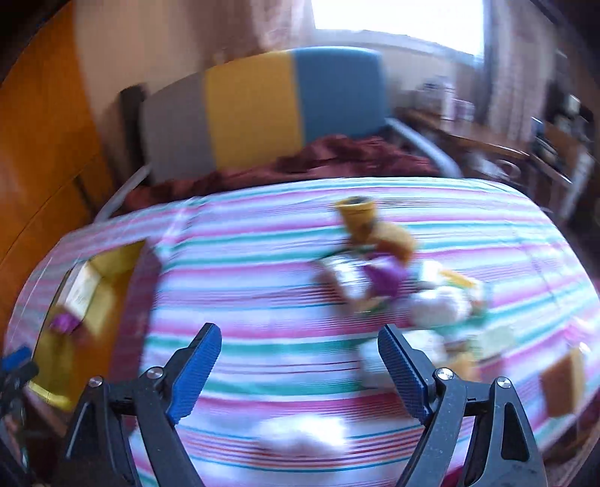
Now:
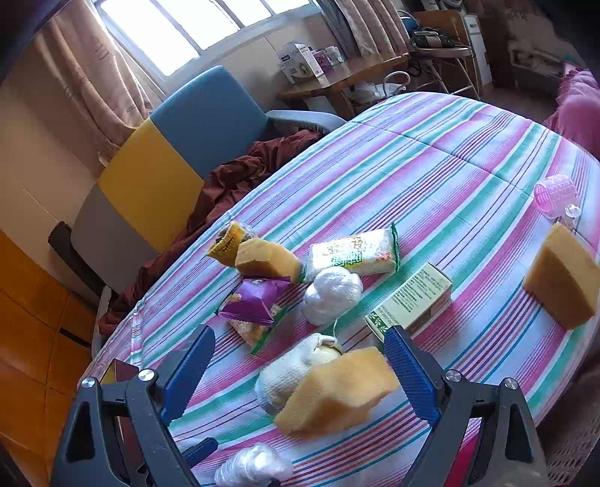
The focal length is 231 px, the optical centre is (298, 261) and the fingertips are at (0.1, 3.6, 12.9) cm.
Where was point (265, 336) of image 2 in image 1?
[376, 309]
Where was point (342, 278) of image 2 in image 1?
[457, 300]
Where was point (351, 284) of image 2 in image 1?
[459, 308]
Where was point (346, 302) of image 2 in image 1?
[450, 318]
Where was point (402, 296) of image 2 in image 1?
[481, 337]
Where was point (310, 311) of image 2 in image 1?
[419, 310]
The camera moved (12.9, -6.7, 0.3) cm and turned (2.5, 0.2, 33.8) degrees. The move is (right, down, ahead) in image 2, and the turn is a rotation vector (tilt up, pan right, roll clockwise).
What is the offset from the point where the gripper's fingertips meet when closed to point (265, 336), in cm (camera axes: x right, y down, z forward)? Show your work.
Match in image 1: (376, 309)
Lens distortion: small
With the camera's turn undone = (376, 309) rotated by (-2.5, -0.2, -33.8) degrees = (392, 267)
Disparity in x = 392 − 265 = 127 px
Pixels from centre = 392 − 298 = 94 px
Depth = (focal length × move right − pixels from centre × move ahead) ÷ disparity = (231 × 12.9 − 94 × 0.3) ÷ 127 = (2979.9 − 28.2) ÷ 127 = 2951.7 ÷ 127 = 23.2 cm
Right of the camera ≈ -3.5 cm
Down from the camera ≈ 7.9 cm
Offset = (right, down, depth) − fingertips = (-3.5, 7.9, 23.2) − (0.1, 3.6, 12.9) = (-3.6, 4.3, 10.3) cm
Between the fingers? no
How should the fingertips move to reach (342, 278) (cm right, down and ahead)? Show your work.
Match in image 1: (457, 300)
Lens distortion: too large to triangulate
Depth by eye ≈ 19.5 cm
Right of the camera = (x − centre x) × depth ÷ focal length = (342 − 298) × 19.5 ÷ 231 = 3.7 cm
Down from the camera = (y − centre y) × depth ÷ focal length = (278 − 261) × 19.5 ÷ 231 = 1.4 cm
Offset = (right, down, depth) − fingertips = (3.7, 1.4, 19.5) − (0.1, 3.6, 12.9) = (3.6, -2.2, 6.6) cm
Between the fingers? no
